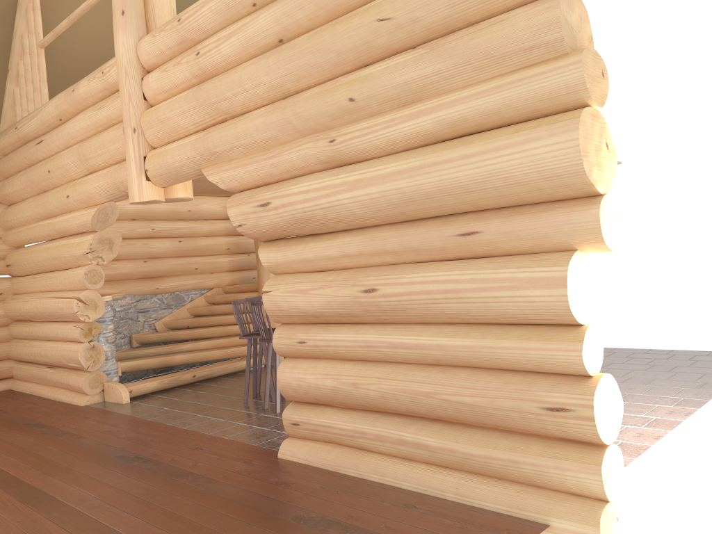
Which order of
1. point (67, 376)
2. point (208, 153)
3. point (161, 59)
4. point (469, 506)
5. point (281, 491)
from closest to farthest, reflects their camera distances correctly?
1. point (469, 506)
2. point (281, 491)
3. point (208, 153)
4. point (161, 59)
5. point (67, 376)

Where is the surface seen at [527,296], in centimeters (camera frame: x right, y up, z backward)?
(105, -18, -377)

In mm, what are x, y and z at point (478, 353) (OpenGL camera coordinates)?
(811, -572, -4076)

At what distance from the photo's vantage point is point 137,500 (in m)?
4.73

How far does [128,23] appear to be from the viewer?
7085 millimetres

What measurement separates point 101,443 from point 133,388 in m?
2.30

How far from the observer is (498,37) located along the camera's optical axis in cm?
382

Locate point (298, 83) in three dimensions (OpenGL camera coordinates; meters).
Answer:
(-0.49, 1.57, -5.28)

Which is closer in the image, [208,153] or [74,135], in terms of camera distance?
[208,153]

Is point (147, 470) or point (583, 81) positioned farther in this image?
point (147, 470)

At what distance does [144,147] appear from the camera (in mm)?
7106

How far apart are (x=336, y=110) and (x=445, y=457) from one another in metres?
2.74

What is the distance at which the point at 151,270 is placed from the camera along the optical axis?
10.8m

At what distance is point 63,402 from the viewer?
359 inches

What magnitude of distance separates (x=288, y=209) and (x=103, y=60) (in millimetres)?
7904

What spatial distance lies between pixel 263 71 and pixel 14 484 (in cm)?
423

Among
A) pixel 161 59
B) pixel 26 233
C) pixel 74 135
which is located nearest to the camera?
pixel 161 59

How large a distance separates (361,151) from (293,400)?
7.69 feet

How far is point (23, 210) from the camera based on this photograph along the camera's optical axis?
9900mm

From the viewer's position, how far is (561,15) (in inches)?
141

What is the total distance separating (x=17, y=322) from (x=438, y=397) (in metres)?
9.10

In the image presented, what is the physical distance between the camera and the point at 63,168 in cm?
873

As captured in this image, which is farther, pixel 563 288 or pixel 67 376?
pixel 67 376
